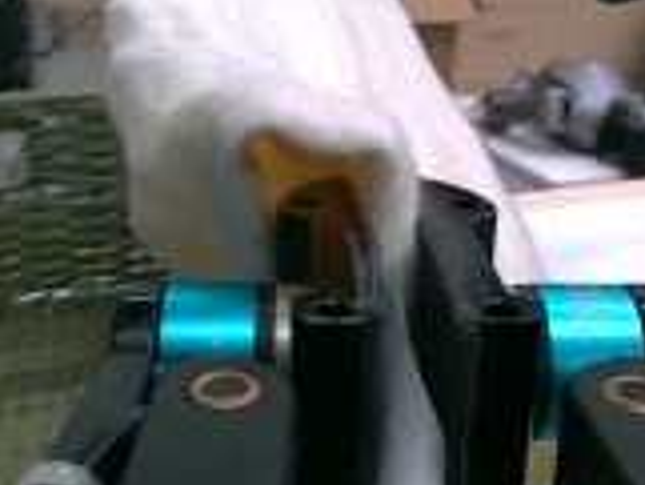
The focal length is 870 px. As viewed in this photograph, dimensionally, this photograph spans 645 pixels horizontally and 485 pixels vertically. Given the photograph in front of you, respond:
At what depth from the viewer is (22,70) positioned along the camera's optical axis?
2.556 metres

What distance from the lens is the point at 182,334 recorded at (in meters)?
0.082

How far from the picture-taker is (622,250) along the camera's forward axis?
601 mm

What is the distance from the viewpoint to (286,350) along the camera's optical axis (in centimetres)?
8.2

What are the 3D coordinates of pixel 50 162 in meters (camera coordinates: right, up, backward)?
(-0.139, 0.041, -0.437)

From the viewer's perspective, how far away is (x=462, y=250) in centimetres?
9.4

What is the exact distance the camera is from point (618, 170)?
266.9 cm

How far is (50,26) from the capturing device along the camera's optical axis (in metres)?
1.819

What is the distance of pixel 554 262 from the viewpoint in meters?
0.575

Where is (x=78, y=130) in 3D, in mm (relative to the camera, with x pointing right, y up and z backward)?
(-124, 57, -435)

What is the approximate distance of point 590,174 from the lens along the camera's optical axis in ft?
8.562

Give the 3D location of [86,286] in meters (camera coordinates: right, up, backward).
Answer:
(-0.129, -0.024, -0.473)
